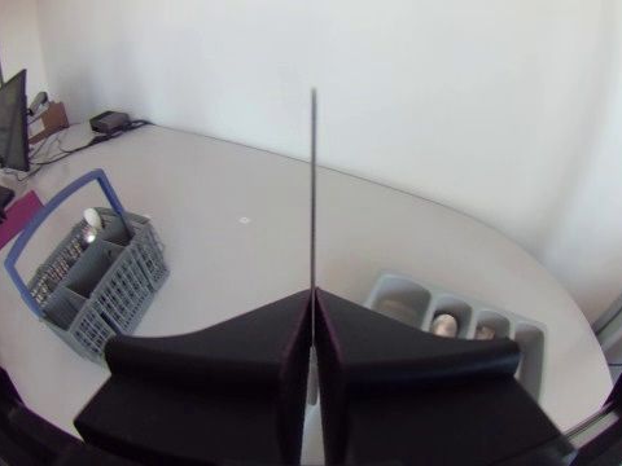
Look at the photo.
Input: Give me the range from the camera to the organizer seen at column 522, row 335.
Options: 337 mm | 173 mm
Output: 337 mm
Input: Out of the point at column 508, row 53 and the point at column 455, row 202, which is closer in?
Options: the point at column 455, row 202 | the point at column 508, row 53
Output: the point at column 508, row 53
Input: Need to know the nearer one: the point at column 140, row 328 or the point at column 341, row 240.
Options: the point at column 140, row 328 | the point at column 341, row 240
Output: the point at column 140, row 328
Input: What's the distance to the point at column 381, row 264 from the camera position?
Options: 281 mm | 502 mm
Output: 502 mm
